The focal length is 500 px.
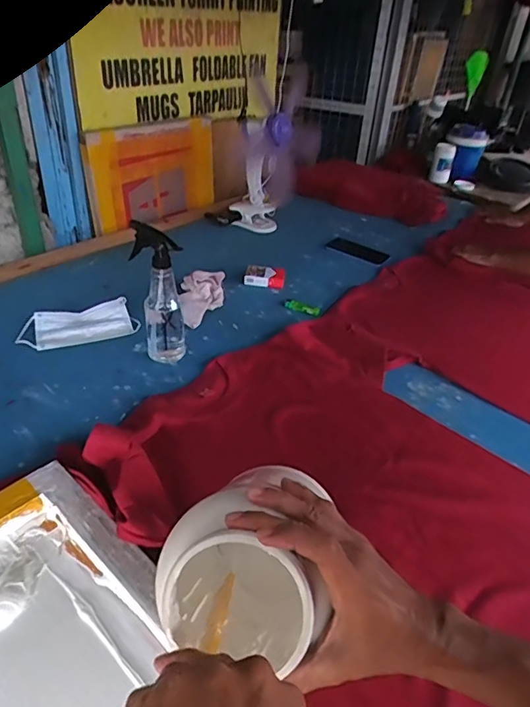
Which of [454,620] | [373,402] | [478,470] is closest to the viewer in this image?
[454,620]

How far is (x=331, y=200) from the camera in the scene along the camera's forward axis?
1.653m

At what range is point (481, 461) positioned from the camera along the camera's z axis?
2.522 ft

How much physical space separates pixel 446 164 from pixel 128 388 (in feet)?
6.367

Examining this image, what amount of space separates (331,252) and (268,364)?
1.817ft

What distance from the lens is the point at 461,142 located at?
7.192ft

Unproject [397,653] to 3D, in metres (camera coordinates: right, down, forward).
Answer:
(0.096, 0.217, 0.364)

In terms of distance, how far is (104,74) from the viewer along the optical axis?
4.191ft

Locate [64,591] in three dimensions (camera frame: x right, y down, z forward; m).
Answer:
(-0.225, 0.266, 0.563)

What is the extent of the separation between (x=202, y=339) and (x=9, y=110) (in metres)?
0.698

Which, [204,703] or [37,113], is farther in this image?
[37,113]

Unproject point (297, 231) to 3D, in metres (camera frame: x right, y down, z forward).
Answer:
(0.090, -0.339, 1.393)

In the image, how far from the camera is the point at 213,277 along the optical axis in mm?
1099

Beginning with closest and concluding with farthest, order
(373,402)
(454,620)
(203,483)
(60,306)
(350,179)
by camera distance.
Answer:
(454,620) < (203,483) < (373,402) < (60,306) < (350,179)

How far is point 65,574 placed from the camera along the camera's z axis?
578 millimetres

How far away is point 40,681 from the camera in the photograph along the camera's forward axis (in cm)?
49.2

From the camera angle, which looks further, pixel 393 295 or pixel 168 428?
pixel 393 295

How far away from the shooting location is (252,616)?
0.513m

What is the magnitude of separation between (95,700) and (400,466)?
484 mm

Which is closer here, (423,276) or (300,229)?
(423,276)

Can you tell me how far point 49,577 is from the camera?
575 millimetres

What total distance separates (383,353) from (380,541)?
0.384 meters

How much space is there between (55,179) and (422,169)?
6.139ft
